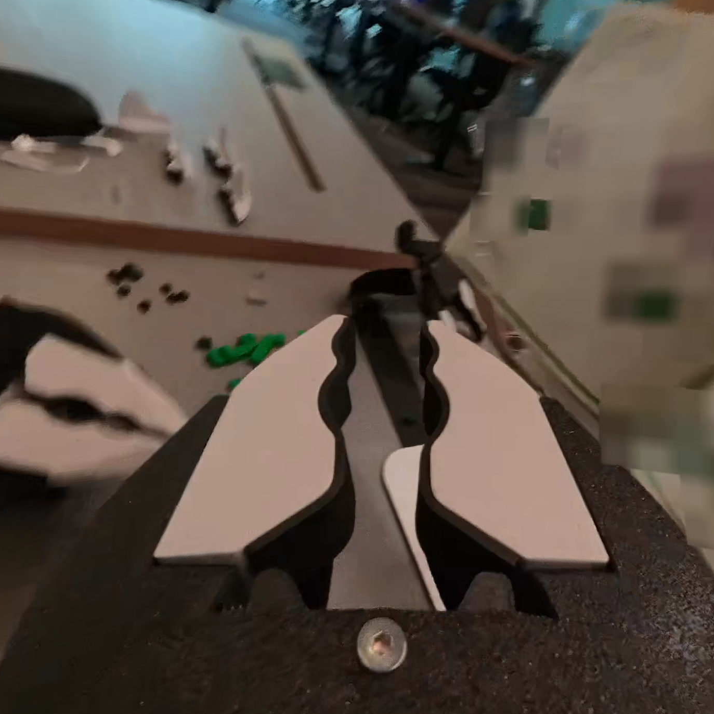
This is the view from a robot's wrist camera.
In camera coordinates, point <503, 505> has a depth of 2.7in.
The 3D distance between point <259, 30> and point <257, 114> comes to 165.5in.
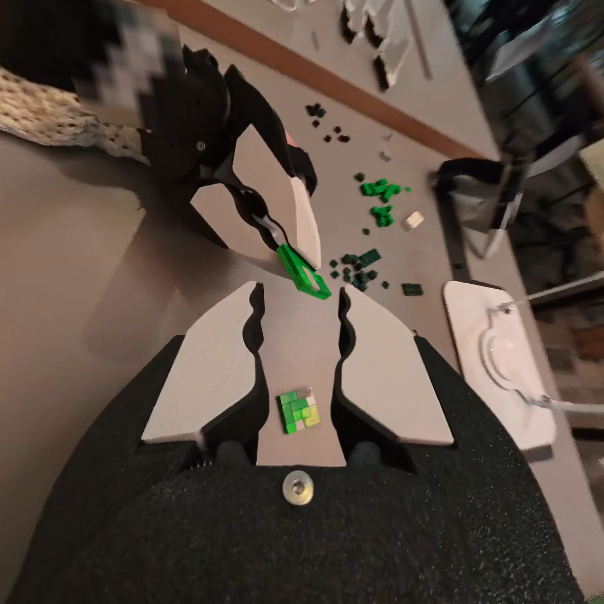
In camera coordinates, point <200, 295> has a depth of 9.2in.
The 3D distance between point <540, 121> and point <131, 577> comes to 204.3in.
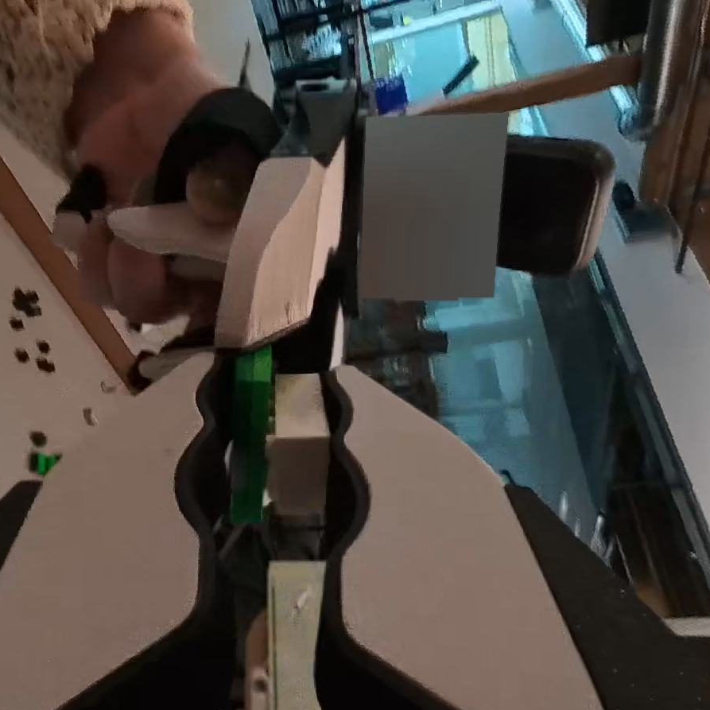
In camera coordinates, point <500, 571> has a depth of 3.2in.
The 3D distance between point <441, 444> and point <500, 571> comes to 1.1in.
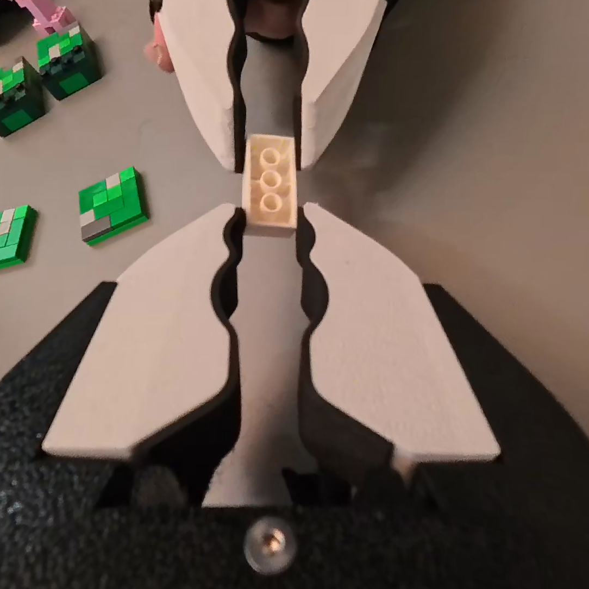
In camera coordinates, point <408, 107> has a depth of 7.4in.
The 3D distance between point <408, 107> and point <380, 196> comes to 1.9in.
